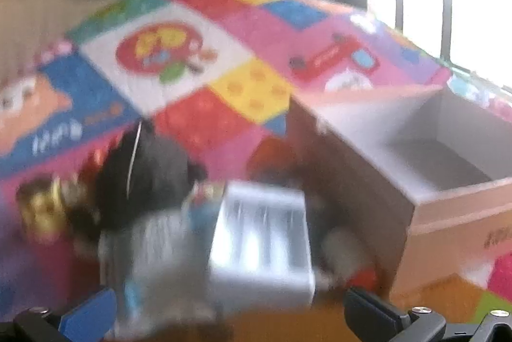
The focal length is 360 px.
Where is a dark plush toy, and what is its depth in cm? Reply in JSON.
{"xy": [161, 170], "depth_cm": 23.7}
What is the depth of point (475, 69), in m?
2.146
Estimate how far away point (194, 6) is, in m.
0.547
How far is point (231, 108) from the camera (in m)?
0.440
